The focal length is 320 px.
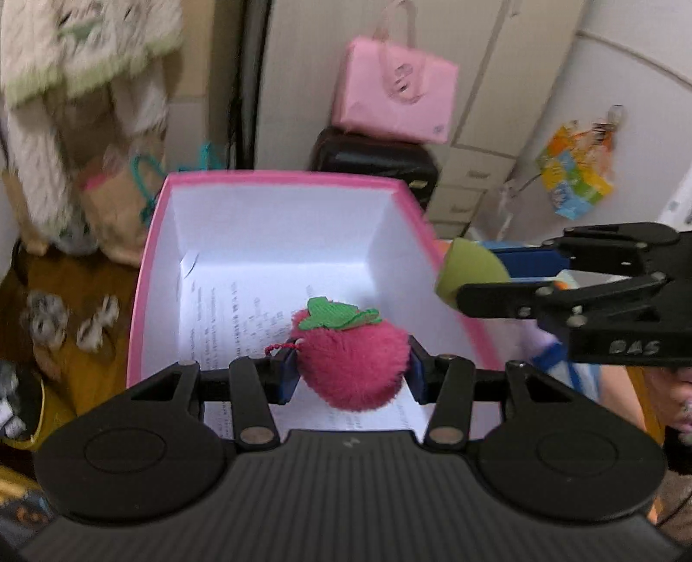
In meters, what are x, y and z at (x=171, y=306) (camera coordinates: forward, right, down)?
(0.226, -0.140, 0.031)

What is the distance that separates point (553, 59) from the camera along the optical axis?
808mm

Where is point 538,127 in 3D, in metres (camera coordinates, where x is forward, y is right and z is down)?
(1.033, 0.750, -0.551)

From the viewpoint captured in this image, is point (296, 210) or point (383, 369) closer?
point (383, 369)

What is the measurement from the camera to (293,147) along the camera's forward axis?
0.968m

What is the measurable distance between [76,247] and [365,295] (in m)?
1.028

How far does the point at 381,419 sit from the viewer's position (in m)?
0.241

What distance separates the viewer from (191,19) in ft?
2.142

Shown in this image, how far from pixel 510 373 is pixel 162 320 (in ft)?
0.678

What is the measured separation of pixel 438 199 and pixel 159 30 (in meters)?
1.155

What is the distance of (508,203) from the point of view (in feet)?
3.929

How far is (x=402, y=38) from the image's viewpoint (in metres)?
0.746

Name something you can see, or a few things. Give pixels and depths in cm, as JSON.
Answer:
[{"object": "black suitcase", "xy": [376, 162], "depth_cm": 82.9}, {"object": "pink gift bag", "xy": [400, 93], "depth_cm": 77.5}]

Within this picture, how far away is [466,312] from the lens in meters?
0.163

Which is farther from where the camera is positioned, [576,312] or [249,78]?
[249,78]

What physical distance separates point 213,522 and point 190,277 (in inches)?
11.19

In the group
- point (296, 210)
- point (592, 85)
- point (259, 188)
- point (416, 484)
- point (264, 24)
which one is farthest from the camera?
point (592, 85)

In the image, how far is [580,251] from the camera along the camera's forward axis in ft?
0.549
